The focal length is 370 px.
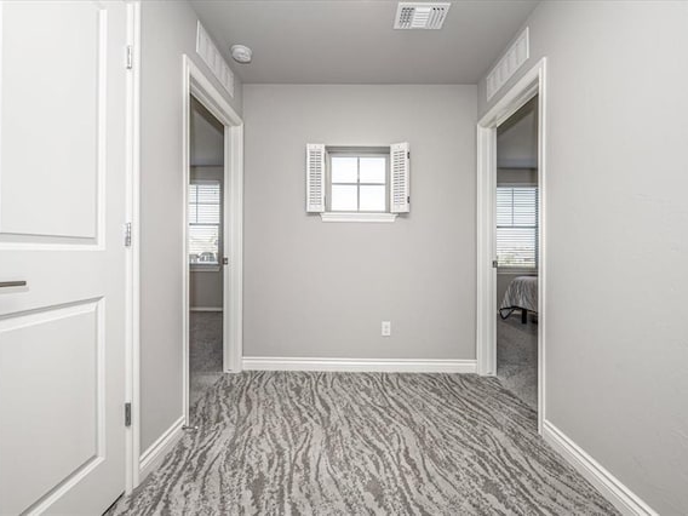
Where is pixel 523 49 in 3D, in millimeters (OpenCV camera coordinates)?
(1149, -1335, 2385)

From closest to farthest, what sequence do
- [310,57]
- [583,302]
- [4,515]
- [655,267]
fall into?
[4,515]
[655,267]
[583,302]
[310,57]

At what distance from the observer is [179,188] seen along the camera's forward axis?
210cm

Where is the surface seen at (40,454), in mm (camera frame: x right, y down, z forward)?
(-950, 617, 1157)

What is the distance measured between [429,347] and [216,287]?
14.8 feet

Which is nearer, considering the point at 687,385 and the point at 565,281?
the point at 687,385

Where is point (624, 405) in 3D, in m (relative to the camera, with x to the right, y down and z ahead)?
(1.13, 0.60, 1.51)

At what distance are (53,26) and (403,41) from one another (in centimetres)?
208

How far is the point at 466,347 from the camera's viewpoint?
3281 mm

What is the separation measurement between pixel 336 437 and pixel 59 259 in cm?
161

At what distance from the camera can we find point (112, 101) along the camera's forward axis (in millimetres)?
1475

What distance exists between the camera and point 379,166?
3.38m

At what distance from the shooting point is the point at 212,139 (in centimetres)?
530

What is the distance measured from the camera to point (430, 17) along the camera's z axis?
2.28 meters

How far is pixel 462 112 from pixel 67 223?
3051mm

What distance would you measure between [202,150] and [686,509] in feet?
20.3

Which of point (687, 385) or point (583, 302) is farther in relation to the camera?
point (583, 302)

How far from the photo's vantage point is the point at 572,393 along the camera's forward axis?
188 cm

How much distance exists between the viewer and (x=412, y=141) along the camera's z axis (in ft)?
10.7

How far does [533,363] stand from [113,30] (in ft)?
12.7

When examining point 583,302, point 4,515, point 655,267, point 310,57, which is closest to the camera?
point 4,515

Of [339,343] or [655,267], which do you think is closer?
[655,267]

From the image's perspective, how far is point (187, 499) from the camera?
1.56m
